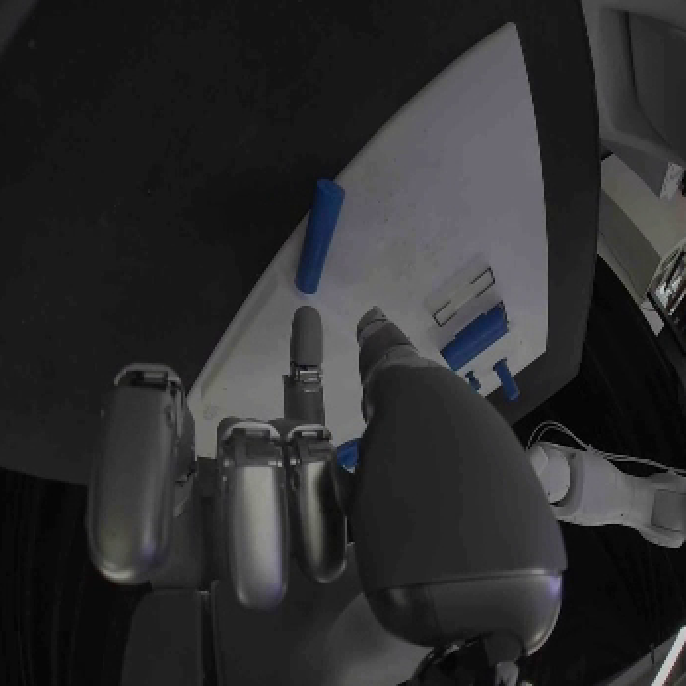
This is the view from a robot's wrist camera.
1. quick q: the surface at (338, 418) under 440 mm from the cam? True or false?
True
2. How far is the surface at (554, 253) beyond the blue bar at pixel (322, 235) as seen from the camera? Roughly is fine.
About 66 mm
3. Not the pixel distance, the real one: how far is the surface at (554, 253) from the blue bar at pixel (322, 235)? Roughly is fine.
About 221 mm
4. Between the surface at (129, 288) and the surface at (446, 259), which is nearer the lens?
The surface at (129, 288)
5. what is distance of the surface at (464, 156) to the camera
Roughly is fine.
About 133 mm
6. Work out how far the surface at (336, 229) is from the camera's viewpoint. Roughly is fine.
About 150 mm
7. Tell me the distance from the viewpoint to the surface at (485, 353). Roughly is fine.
About 275 mm
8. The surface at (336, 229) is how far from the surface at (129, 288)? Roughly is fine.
About 130 mm
